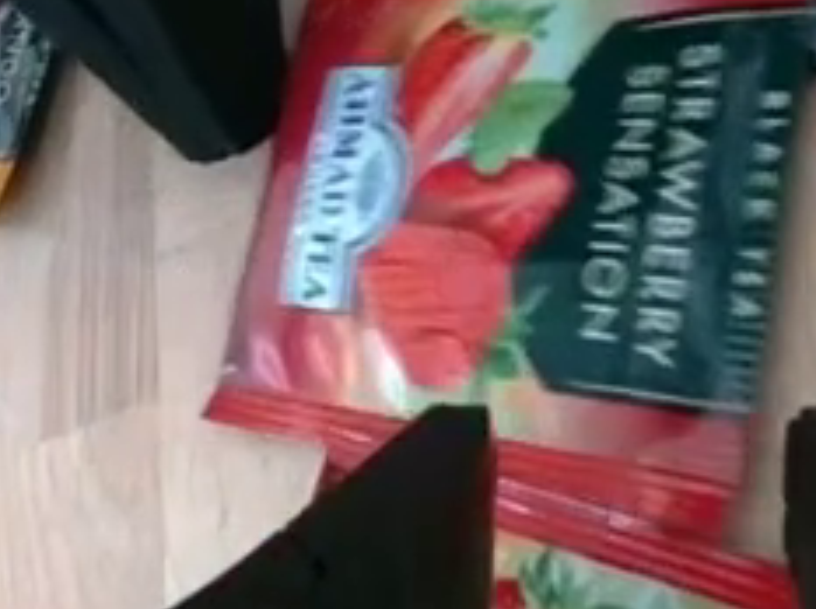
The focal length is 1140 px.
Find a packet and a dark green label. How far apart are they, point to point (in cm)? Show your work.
Packet: pixel (520, 208), depth ≈ 13.4 cm
Dark green label: pixel (646, 271), depth ≈ 12.2 cm
Difference in the image plane ≈ 1.5 cm
Depth difference = 13.4 - 12.2 = 1.2 cm
Straight-line distance = √(difference in the image plane² + depth difference²) = √(1.5² + 1.2²) = 1.9 cm
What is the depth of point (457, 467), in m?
0.09
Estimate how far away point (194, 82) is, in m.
0.15
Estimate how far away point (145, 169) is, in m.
0.18
